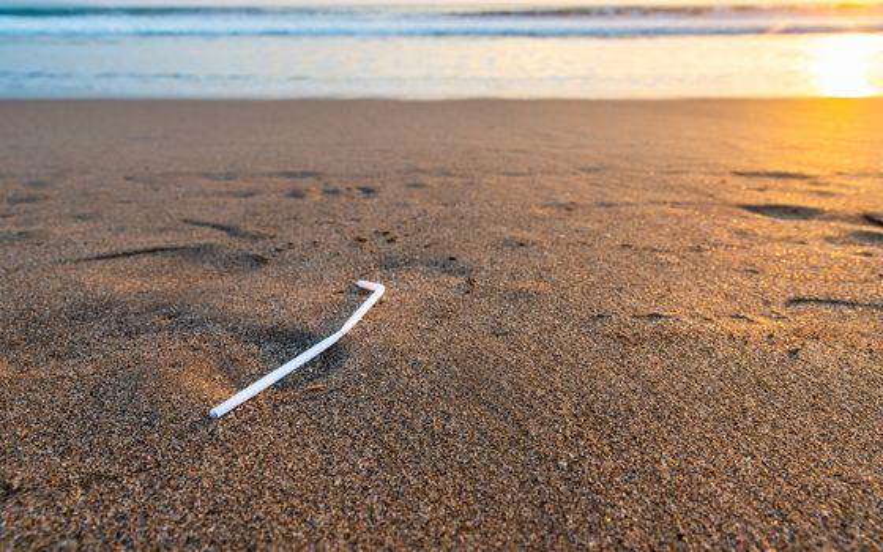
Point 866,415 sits 529 mm from the camera.
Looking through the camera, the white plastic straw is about 578 mm away.
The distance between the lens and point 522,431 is 521 mm.
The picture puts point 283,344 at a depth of 597 mm.
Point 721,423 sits 526 mm from the camera.
